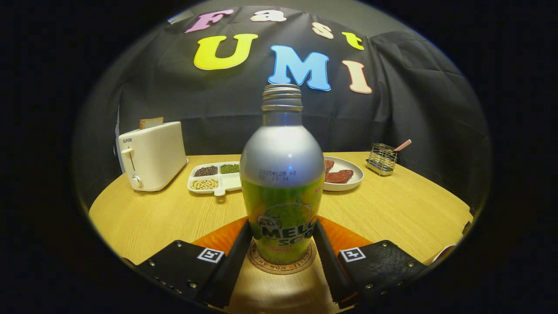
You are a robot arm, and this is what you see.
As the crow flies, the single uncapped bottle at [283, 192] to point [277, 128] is 4.5 cm.
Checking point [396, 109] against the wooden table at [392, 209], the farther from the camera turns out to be point [396, 109].
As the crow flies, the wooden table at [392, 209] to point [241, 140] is 58.0 cm.
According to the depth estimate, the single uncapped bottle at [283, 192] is 8.1 cm from the camera.
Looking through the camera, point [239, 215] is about 21.0 cm away.
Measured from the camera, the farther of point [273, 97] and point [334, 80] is point [334, 80].
